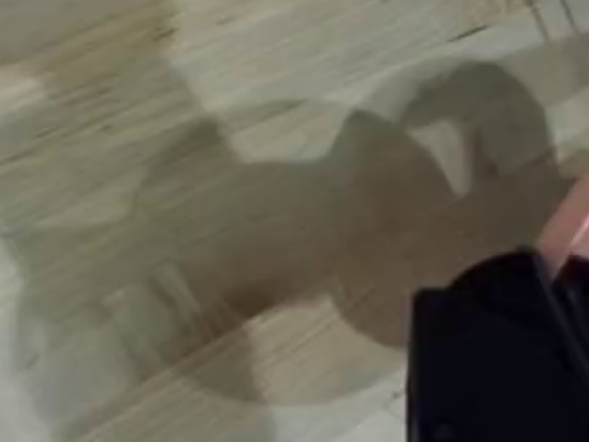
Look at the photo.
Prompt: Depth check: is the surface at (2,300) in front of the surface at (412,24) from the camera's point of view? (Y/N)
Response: Y

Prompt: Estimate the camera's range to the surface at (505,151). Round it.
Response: 0.40 m

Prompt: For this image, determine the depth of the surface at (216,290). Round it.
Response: 0.34 m

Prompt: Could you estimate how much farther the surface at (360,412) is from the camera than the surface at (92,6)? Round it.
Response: 0.08 m

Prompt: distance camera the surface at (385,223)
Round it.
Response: 0.37 m

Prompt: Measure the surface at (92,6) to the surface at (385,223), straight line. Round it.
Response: 0.18 m

